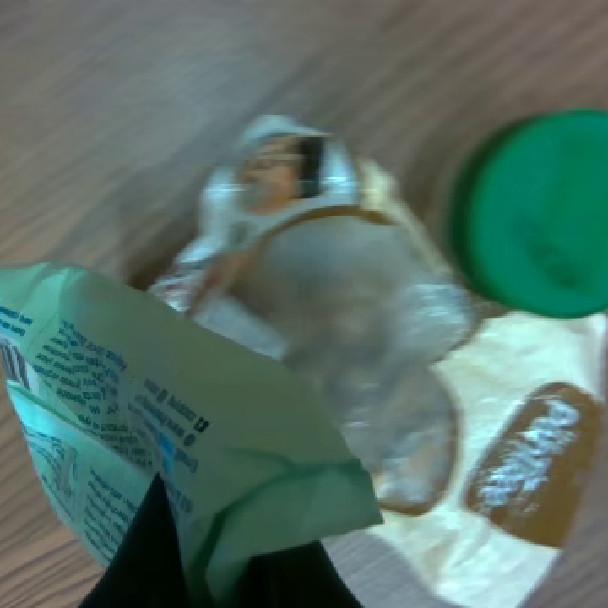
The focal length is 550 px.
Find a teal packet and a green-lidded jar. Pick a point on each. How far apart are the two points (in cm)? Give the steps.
Teal packet: pixel (146, 397), depth: about 8.4 cm
Green-lidded jar: pixel (561, 195), depth: about 17.0 cm
Gap in the image plane: about 12.5 cm
Depth gap = 17.0 - 8.4 = 8.6 cm
Straight-line distance = sqrt(gap in the image plane^2 + depth gap^2) = sqrt(12.5^2 + 8.6^2) = 15.2 cm
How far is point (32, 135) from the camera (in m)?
0.242
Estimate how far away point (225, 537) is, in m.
0.066
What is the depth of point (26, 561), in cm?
27.9
